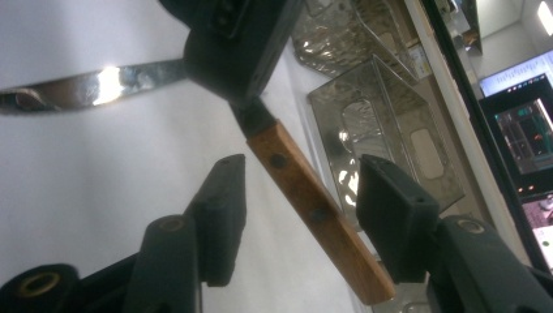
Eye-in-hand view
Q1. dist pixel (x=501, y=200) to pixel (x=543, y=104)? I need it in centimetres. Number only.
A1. 52.6

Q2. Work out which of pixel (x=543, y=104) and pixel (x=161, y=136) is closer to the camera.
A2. pixel (x=161, y=136)

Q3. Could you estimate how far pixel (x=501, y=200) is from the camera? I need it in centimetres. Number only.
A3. 128.3

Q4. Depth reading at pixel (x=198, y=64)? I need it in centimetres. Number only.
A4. 8.3

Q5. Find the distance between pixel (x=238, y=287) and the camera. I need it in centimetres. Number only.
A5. 15.7

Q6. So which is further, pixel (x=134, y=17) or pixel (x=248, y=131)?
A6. pixel (x=134, y=17)

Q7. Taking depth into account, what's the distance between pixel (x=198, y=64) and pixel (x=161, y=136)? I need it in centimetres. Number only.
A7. 8.0

